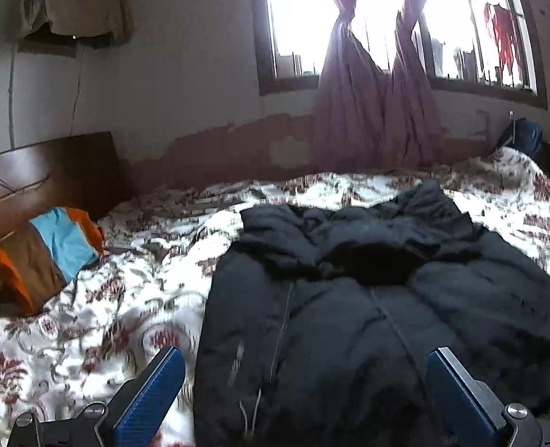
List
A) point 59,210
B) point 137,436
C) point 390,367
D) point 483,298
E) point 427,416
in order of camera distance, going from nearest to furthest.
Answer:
point 137,436
point 427,416
point 390,367
point 483,298
point 59,210

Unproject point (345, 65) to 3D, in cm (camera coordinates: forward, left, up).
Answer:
(122.3, -31.0, 76.6)

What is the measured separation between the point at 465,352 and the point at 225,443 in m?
0.235

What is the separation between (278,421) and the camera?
202 millimetres

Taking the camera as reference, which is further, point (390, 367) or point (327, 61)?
point (327, 61)

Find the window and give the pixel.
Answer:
(386,13)

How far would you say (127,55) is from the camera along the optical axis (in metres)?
1.307

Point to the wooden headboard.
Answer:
(3, 192)

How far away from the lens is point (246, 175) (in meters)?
1.486

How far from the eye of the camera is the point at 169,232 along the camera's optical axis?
1.025m

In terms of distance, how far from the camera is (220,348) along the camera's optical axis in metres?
0.289

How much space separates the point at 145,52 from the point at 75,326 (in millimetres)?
1445

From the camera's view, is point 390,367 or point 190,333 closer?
point 390,367

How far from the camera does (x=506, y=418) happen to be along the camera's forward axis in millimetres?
47

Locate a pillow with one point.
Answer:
(43,254)

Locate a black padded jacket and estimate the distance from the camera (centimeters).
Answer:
(372, 330), 27.7 centimeters

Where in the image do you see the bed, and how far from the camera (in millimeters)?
(74,339), 454 millimeters

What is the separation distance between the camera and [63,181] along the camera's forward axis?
3.279 ft

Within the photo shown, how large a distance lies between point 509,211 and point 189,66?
1.575 m

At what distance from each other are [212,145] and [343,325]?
1339 millimetres

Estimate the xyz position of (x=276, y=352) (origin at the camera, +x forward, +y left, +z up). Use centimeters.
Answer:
(28.1, 0.1, -13.2)

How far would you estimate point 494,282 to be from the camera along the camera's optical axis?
30.2cm
